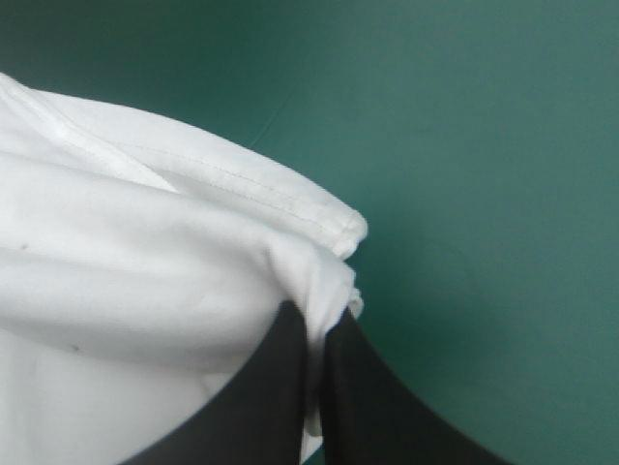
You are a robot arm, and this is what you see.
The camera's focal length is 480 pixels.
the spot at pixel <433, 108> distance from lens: 175 mm.
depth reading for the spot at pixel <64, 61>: 194 mm.
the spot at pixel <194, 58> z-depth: 187 mm.
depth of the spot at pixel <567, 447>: 163 mm.
